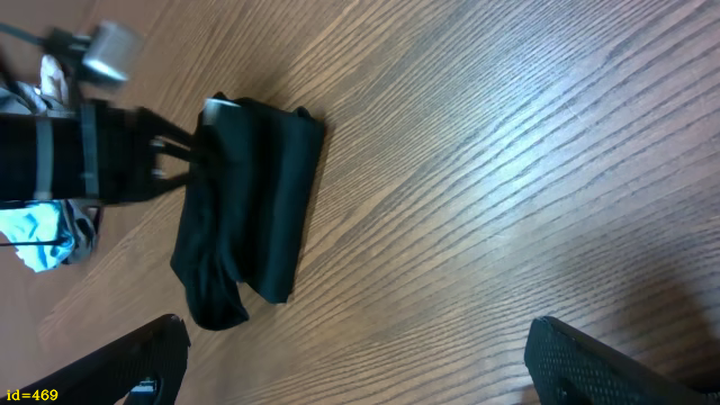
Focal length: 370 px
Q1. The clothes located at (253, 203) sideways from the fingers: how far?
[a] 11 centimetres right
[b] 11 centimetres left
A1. b

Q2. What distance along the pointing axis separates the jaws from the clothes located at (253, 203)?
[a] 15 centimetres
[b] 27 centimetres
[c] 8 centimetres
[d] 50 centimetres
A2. b

